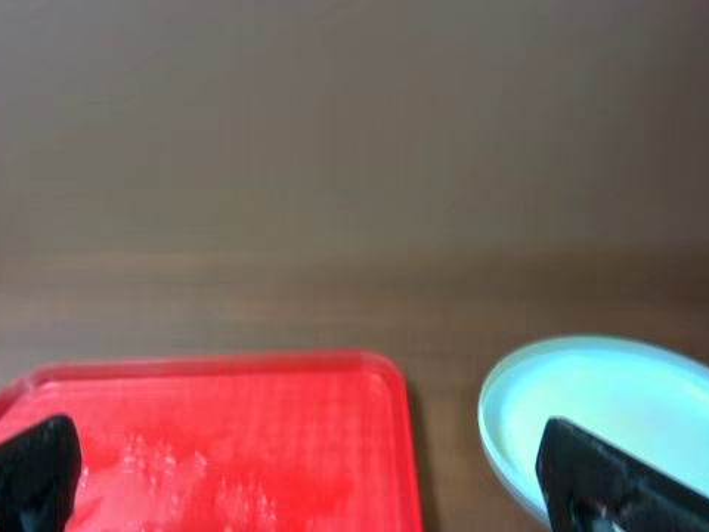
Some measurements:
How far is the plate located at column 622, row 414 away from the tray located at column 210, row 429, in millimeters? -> 331 mm.
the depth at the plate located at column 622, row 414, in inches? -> 15 in.
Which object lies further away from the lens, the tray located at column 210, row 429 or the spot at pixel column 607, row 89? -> The spot at pixel column 607, row 89.
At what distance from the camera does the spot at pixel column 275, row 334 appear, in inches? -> 21 in.
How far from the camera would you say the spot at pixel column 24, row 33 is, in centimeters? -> 59 cm.
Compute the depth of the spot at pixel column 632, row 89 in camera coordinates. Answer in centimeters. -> 55 cm.
